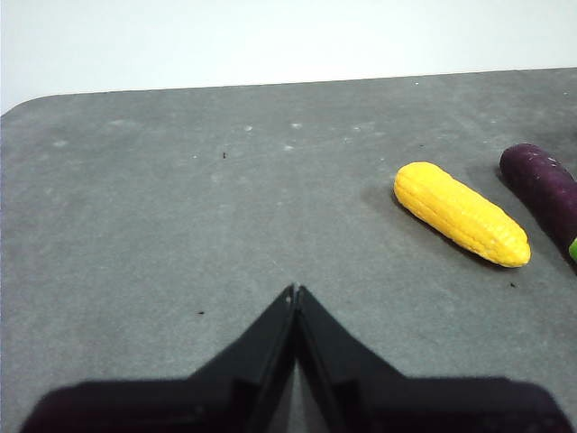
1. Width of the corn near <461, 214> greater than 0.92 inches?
Yes.
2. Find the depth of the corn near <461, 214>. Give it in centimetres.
It's roughly 31.4 centimetres from the lens.
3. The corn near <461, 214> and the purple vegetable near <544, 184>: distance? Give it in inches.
Approximately 3.8 inches.
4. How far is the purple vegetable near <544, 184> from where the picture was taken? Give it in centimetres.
Looks like 35.1 centimetres.
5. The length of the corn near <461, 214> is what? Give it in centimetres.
I'd put the corn near <461, 214> at 12.9 centimetres.
